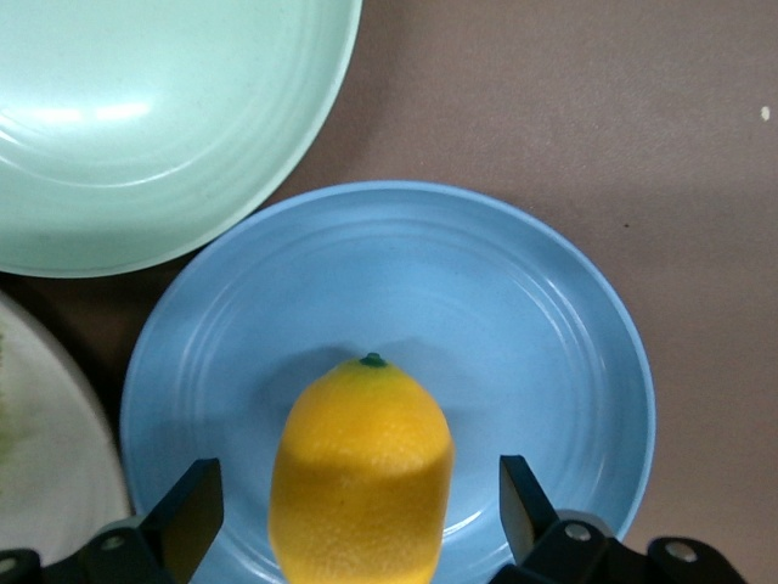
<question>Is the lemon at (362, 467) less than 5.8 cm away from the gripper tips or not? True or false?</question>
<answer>True.</answer>
